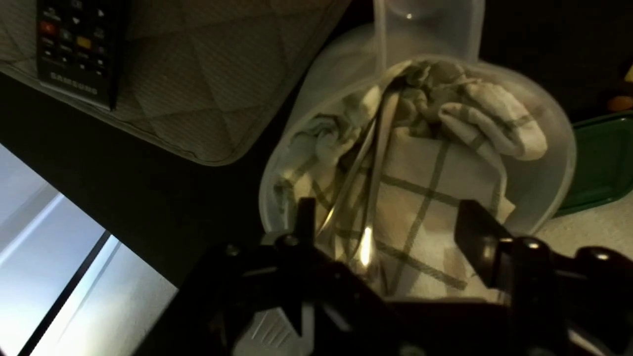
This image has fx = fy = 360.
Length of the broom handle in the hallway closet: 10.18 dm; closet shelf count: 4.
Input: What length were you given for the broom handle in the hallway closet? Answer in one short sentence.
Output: The broom handle's length was given as 10.18 dm.
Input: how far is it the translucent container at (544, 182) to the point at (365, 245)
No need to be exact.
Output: 93mm
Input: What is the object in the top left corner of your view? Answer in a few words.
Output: A black remote control
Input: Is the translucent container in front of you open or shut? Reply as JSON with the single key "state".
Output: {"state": "open"}
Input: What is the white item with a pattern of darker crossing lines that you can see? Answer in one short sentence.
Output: It is a checked cloth.
